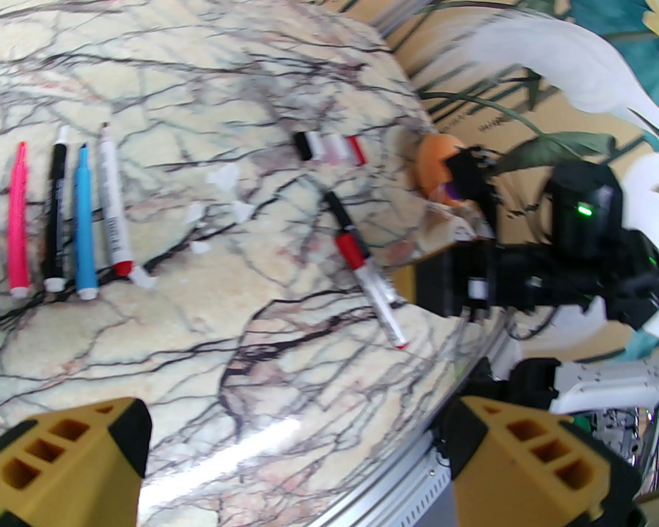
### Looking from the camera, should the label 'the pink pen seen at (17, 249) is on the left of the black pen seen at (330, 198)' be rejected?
no

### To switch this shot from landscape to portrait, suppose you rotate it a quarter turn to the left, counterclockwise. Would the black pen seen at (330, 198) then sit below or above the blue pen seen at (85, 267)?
above

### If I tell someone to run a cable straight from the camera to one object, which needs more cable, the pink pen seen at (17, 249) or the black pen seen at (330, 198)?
the black pen

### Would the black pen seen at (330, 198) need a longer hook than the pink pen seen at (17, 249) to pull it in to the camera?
yes

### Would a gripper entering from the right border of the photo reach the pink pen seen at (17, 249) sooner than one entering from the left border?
no

